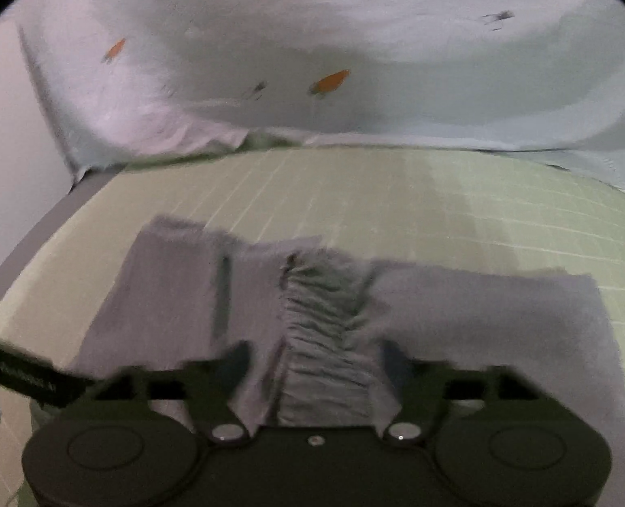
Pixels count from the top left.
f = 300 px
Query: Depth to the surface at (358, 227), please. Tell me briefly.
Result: 29.6 cm, roughly.
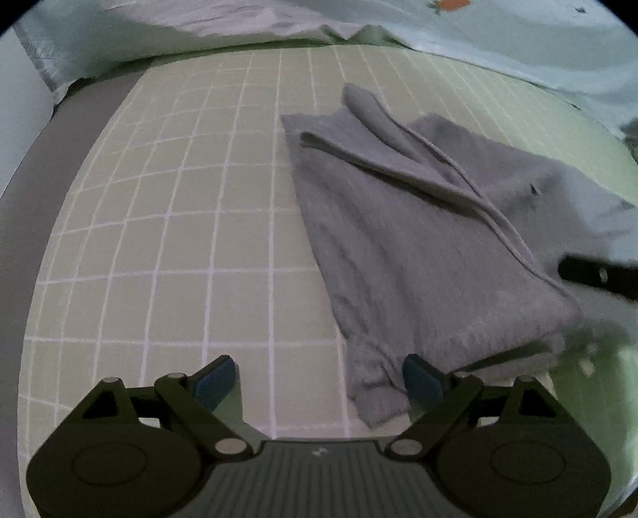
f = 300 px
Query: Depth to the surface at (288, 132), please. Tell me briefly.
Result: 22.6 cm, roughly.
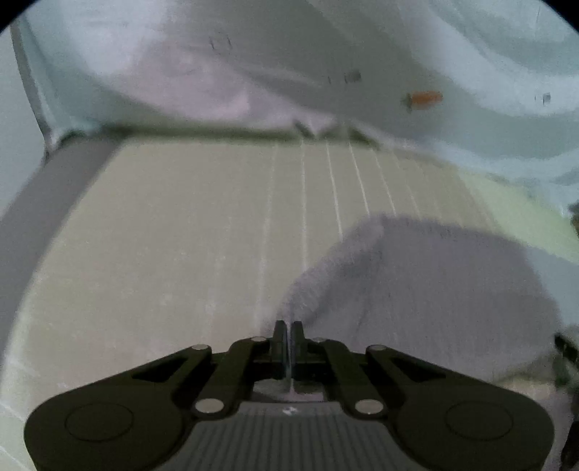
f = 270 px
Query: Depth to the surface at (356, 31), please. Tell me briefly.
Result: 26.5 cm, roughly.
